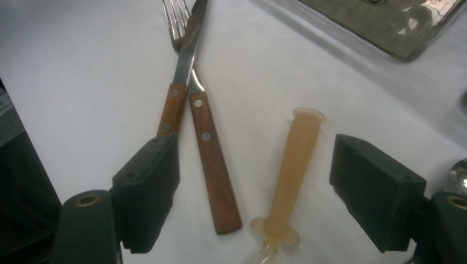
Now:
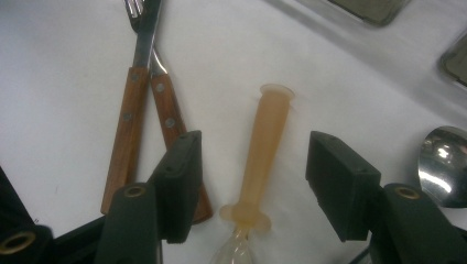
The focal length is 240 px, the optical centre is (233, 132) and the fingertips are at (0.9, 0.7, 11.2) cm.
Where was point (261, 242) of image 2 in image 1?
[288, 257]
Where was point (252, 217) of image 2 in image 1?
[282, 231]
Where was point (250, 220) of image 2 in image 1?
[280, 234]
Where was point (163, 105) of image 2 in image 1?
[200, 119]
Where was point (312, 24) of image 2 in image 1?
[341, 56]
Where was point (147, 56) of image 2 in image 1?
[186, 74]
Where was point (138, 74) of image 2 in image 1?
[178, 89]
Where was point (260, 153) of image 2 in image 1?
[291, 171]
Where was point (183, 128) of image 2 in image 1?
[217, 142]
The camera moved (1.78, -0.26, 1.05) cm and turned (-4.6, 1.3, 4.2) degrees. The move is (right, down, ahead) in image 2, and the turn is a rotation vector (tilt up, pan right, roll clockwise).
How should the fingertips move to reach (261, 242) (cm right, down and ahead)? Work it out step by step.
Same point in image 1: (288, 257)
Lens distortion: small
Without the rotation = (288, 257) rotated by (4.6, -1.3, -4.2) degrees = (288, 229)
Disparity in x = 288 - 261 = 27 px
Pixels from centre = 288 - 233 = 55 px
Depth = (focal length · move right - pixels from centre · move ahead) / disparity = (240 · 1.78 - 55 · 1.05) / 27 = (427.2 - 57.75) / 27 = 369.45 / 27 = 13.7 cm
Right of the camera = (x - centre x) · depth / focal length = (261 - 233) · 13.7 / 240 = 1.6 cm
Down from the camera = (y - centre y) · depth / focal length = (242 - 132) · 13.7 / 240 = 6.3 cm
Offset = (right, down, depth) - fingertips = (1.6, 6.3, 13.7) - (0.9, 0.7, 11.2) = (0.7, 5.6, 2.5) cm
Between the fingers? no
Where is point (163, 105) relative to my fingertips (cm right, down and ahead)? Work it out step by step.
Same point in image 1: (200, 119)
Lens distortion: small
Without the rotation = (200, 119) rotated by (4.6, -1.3, -4.2) degrees = (193, 102)
Disparity in x = 193 - 163 = 30 px
Pixels from centre = 193 - 233 = -40 px
Depth = (focal length · move right - pixels from centre · move ahead) / disparity = (240 · 1.78 - (-40) · 1.05) / 30 = (427.2 - (-42)) / 30 = 469.2 / 30 = 15.6 cm
Right of the camera = (x - centre x) · depth / focal length = (163 - 233) · 15.6 / 240 = -4.5 cm
Down from the camera = (y - centre y) · depth / focal length = (105 - 132) · 15.6 / 240 = -1.8 cm
Offset = (right, down, depth) - fingertips = (-4.5, -1.8, 15.6) - (0.9, 0.7, 11.2) = (-5.4, -2.5, 4.4) cm
Between the fingers? no
